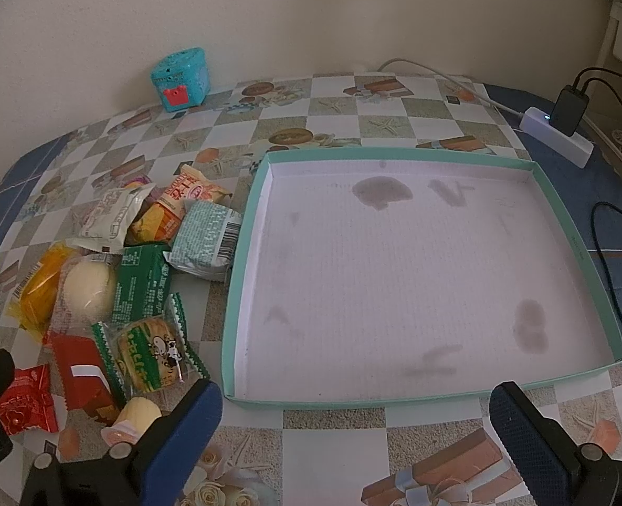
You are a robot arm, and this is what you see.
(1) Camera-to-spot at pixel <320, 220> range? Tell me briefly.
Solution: Somewhere near 28.5cm.
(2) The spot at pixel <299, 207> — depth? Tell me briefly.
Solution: About 29.7cm.
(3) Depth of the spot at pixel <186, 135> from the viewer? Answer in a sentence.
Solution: Its depth is about 41.8cm.
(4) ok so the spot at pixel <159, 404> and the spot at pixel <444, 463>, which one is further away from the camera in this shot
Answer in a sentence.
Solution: The spot at pixel <159, 404> is more distant.
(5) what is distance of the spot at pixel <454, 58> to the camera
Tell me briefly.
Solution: About 45.7cm from the camera.
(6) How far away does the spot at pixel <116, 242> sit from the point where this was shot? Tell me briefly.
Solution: Roughly 24.4cm.
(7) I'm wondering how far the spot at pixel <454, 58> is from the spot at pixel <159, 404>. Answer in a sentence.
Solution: That's roughly 63.5cm.
